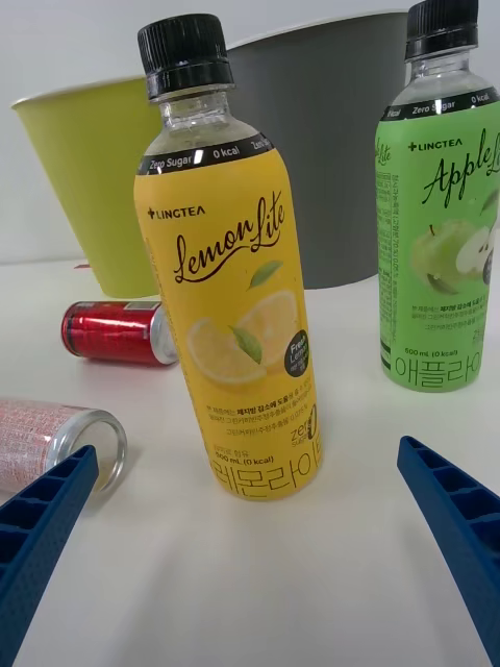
> The bottle at (216, 214) less wide than 3.6 in?
Yes.
> How far away does the red can at (130, 331) sit from the point where this was shot? Reply in plain English.
About 13 in.
> Before I go further, how long is the bottle at (216, 214)? Reply in plain English.
About 8 in.
> Which is nearer to us in this shot, the gray bin at (325, 100) or the bottle at (216, 214)? Reply in plain English.
I'd say the bottle.
